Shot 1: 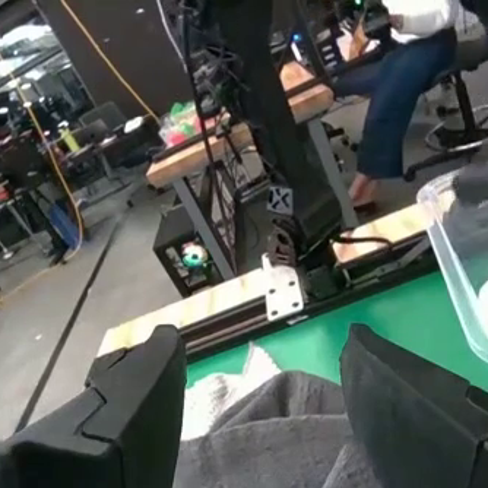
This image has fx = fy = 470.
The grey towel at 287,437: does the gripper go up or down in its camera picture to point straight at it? down
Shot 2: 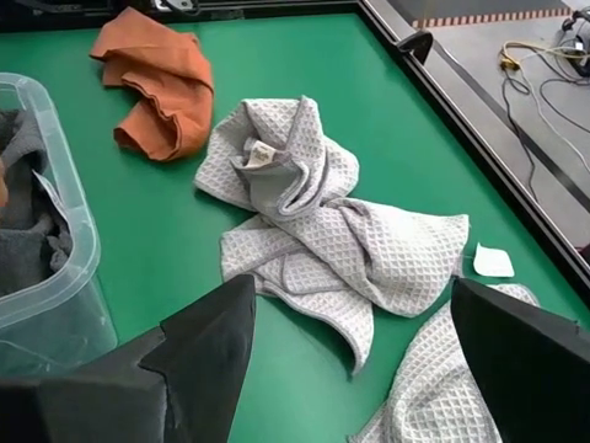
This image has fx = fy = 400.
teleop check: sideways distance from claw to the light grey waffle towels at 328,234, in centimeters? left: 0.4
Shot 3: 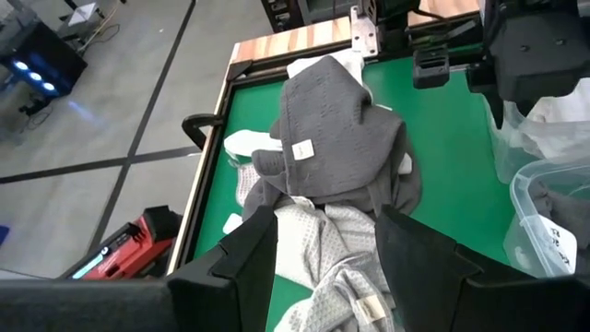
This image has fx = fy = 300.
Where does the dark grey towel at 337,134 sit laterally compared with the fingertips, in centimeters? right: 4.1
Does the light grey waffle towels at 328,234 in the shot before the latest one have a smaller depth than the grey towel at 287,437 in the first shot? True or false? False.
